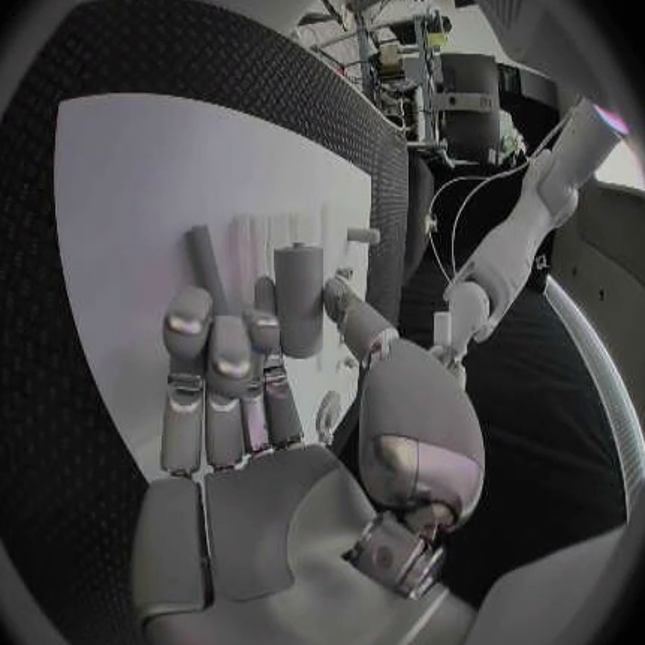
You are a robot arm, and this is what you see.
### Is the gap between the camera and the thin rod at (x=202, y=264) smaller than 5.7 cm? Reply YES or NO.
NO

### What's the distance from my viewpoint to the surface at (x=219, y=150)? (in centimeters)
around 10.7 cm

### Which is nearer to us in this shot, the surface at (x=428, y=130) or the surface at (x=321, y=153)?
the surface at (x=321, y=153)

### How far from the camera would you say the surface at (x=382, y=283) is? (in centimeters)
around 47.7 cm

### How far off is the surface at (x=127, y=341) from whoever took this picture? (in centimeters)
around 8.1 cm

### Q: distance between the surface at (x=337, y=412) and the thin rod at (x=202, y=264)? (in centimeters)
around 28.5 cm

